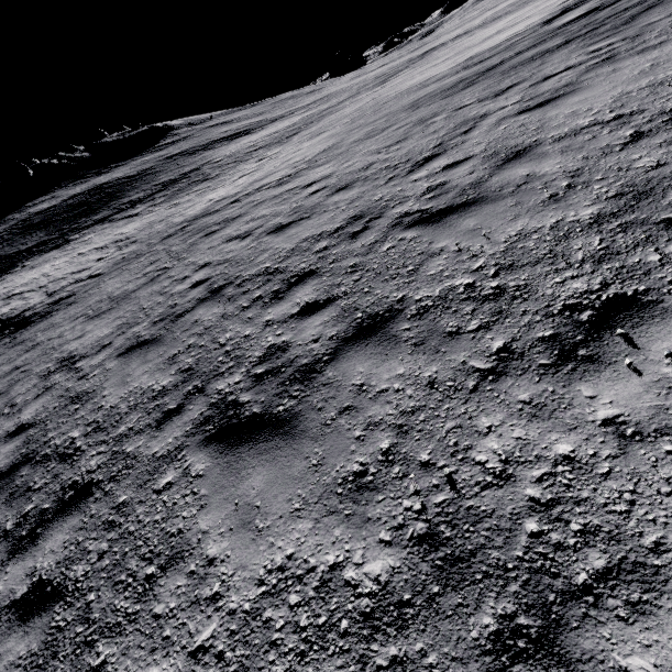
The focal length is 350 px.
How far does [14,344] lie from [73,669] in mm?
12310

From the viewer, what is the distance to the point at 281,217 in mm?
9094

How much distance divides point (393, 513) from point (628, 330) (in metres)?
2.22

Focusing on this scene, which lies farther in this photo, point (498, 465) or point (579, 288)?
point (579, 288)

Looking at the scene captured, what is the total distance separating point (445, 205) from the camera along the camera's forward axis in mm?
5474

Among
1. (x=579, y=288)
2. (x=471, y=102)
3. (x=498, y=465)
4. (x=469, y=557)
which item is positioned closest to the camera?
(x=469, y=557)

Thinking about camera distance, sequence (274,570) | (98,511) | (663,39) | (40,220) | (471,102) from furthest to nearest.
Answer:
(40,220)
(471,102)
(663,39)
(98,511)
(274,570)

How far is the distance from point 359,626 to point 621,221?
4203 mm

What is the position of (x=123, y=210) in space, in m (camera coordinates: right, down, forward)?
(-17.06, -10.11, 28.38)

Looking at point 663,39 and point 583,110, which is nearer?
point 583,110

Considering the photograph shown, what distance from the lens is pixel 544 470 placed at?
7.26 ft

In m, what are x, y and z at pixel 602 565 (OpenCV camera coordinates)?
(1.35, 1.17, 1.79)

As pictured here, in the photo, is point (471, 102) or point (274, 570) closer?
point (274, 570)

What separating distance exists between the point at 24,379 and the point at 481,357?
32.8 ft

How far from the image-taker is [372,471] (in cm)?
273

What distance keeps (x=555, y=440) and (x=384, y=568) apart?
1383mm

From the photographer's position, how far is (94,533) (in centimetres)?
359

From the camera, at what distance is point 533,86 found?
8.18 m

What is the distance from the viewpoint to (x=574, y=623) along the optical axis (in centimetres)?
169

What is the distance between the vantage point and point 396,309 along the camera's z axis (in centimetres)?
406

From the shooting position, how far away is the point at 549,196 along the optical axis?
441cm

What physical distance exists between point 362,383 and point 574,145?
486 cm

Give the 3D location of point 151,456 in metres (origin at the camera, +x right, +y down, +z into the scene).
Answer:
(-2.12, 1.39, 4.06)
